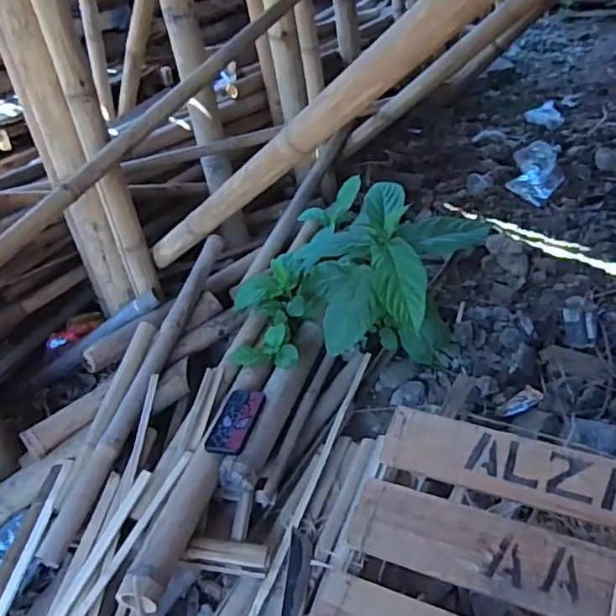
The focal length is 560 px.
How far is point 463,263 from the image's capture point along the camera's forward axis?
1.712 metres

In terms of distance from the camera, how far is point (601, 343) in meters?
1.397

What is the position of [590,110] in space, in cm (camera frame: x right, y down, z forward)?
(124.8, -87.3, 249.3)

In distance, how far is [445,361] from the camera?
4.682 ft

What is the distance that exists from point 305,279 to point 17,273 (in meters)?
0.752

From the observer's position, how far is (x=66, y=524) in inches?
42.77

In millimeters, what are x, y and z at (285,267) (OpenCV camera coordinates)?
(-56, -102, 1412)

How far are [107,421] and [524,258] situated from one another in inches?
47.85

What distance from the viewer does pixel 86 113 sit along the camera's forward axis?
49.64 inches

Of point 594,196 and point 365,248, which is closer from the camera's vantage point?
point 365,248

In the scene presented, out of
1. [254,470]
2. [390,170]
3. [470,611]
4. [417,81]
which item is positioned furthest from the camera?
[390,170]

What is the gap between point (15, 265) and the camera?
1469 mm

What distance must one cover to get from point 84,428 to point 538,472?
3.044ft

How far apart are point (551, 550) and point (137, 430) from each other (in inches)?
32.51

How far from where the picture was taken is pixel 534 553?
0.620m

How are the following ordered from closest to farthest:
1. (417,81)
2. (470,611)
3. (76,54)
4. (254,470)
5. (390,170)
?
(470,611)
(254,470)
(76,54)
(417,81)
(390,170)

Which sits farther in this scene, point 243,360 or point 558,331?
point 558,331

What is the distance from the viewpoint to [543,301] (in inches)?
61.09

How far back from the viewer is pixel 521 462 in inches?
27.82

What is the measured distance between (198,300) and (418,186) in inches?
42.72

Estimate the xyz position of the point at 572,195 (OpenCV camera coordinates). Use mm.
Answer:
(907, -387, 1933)

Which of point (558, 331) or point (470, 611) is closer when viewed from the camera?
point (470, 611)

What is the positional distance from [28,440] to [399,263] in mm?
876
